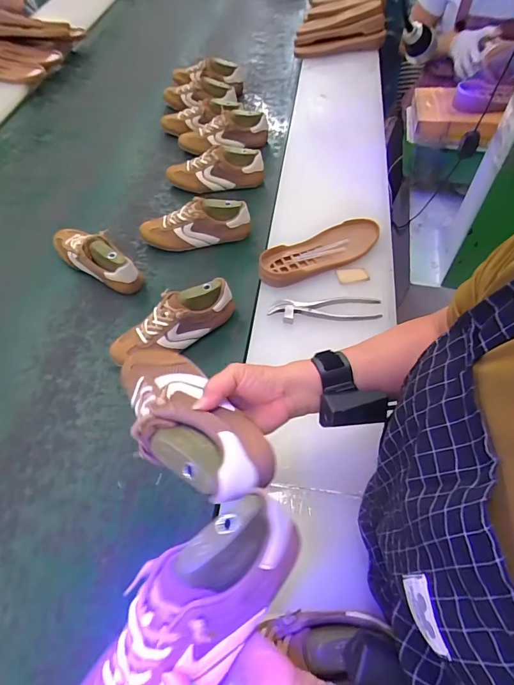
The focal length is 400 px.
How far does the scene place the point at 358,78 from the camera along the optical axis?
1168mm

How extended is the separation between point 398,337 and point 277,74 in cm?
125.6

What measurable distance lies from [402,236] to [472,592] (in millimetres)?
955

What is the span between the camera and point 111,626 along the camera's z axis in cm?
50.3

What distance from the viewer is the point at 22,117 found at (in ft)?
4.09

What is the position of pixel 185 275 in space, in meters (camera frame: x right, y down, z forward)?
(-0.154, -0.144, 0.854)

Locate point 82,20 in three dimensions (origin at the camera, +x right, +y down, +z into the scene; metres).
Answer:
(-0.735, -1.358, 1.686)

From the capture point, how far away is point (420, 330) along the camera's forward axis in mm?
448

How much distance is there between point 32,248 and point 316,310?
695 mm

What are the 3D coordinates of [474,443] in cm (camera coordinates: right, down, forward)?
(13.5, 6.3, 24.8)

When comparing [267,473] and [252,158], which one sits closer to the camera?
[267,473]

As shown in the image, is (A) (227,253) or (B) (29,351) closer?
(B) (29,351)

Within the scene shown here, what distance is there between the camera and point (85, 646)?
1.612ft

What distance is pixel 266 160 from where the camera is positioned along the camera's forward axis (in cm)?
102.9

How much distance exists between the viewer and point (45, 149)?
116.6 centimetres

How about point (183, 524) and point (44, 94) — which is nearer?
point (183, 524)

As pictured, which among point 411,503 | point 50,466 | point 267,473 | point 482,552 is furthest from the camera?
point 50,466

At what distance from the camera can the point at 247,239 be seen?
90.2 cm

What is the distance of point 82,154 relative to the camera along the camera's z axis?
1162 mm

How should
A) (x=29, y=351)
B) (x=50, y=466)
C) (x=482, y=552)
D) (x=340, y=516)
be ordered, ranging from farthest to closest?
(x=29, y=351)
(x=50, y=466)
(x=340, y=516)
(x=482, y=552)

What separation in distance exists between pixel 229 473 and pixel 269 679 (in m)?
0.15

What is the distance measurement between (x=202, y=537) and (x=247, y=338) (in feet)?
1.48

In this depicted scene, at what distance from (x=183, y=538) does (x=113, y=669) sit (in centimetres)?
25.8
